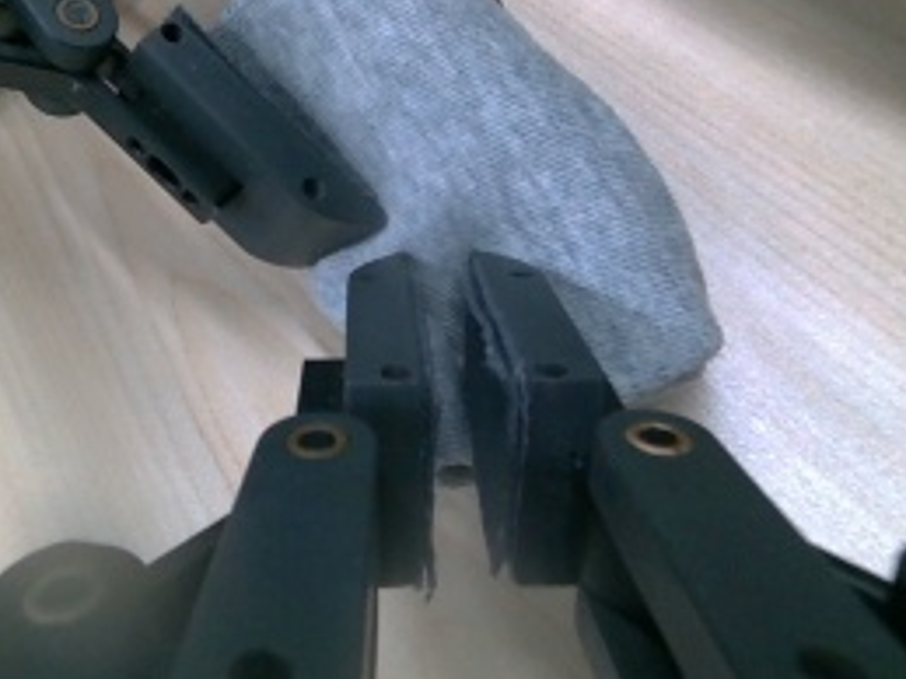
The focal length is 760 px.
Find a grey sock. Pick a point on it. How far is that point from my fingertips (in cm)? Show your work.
Where the fingertips would meet: at (432, 314), depth: about 11.2 cm
Grey sock: at (505, 166), depth: about 8.8 cm
Forward = object depth - fingertip depth = 8.8 - 11.2 = -2.4 cm
Right of the fingertips: about 0.6 cm
Down from the fingertips: about -1.9 cm
Distance = sqrt(forward^2 + right^2 + down^2) = sqrt((-2.4)^2 + 0.6^2 + (-1.9)^2) = 3.1 cm
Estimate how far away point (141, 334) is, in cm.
15.0
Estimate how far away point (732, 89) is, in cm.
13.0
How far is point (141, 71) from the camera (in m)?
0.09
